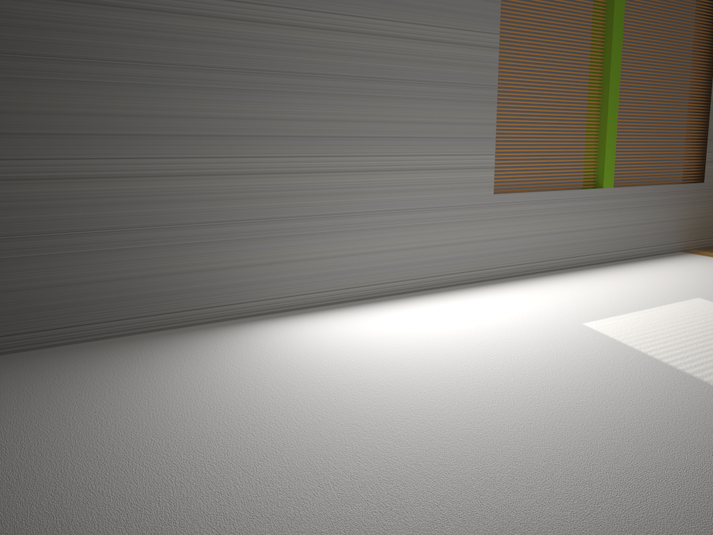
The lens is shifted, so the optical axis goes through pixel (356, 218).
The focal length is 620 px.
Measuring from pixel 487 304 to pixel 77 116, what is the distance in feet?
8.79

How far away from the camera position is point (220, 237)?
11.7ft

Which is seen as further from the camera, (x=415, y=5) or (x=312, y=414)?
(x=415, y=5)

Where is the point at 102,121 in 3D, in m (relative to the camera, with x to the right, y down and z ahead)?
(-1.30, -0.50, 3.16)

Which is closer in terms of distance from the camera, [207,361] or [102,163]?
[207,361]

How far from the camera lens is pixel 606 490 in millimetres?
1924

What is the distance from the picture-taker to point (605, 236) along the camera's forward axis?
5372 millimetres

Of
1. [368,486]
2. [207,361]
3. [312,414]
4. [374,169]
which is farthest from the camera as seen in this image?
[374,169]

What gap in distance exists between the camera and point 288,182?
3742 mm

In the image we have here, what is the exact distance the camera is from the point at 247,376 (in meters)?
2.80

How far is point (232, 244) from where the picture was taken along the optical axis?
3605 millimetres

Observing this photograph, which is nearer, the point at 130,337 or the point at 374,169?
the point at 130,337

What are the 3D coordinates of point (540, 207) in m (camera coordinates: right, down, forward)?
(1.47, -0.08, 4.91)

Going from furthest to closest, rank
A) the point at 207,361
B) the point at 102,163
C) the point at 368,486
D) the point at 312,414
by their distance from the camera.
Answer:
the point at 102,163, the point at 207,361, the point at 312,414, the point at 368,486

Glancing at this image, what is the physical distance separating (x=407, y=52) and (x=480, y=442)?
2663 millimetres

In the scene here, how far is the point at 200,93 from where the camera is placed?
3.40 meters

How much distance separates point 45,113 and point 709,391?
3.33 metres

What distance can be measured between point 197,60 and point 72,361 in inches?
66.3

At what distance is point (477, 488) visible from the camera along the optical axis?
6.32 ft

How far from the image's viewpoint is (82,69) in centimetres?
308

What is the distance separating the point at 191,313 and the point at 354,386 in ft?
4.15

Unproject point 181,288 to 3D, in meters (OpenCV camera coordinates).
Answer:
(-0.99, 0.39, 3.48)

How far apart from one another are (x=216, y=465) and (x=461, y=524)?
824 mm
